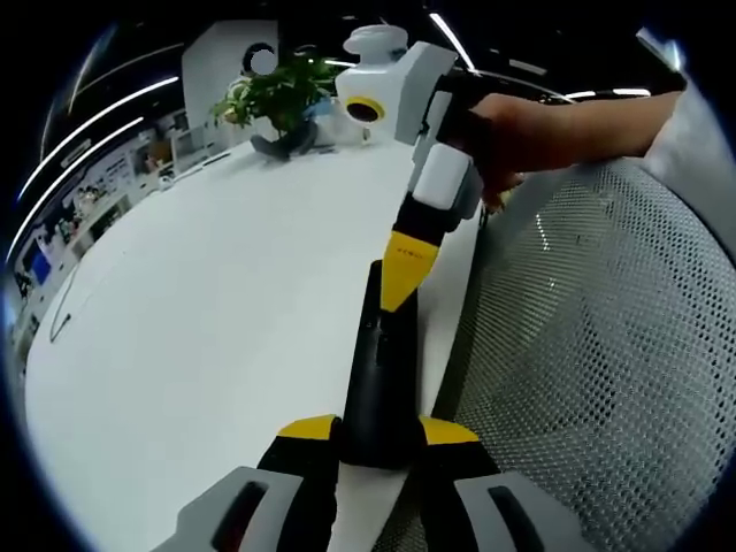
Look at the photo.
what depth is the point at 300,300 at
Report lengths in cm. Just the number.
18.9
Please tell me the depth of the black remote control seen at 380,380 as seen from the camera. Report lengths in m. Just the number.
0.119
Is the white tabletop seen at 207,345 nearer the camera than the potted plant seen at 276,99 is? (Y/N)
Y
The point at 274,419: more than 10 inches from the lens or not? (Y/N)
N
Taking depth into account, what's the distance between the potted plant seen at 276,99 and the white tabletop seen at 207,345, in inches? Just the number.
24.8
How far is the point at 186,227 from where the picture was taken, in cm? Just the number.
30.1
